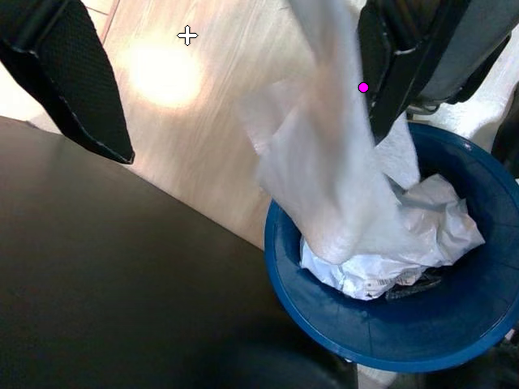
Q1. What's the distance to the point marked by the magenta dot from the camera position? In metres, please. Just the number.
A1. 0.080

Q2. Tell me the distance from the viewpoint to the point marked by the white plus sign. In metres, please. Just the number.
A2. 0.693

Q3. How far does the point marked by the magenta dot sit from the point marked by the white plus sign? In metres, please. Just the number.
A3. 0.712

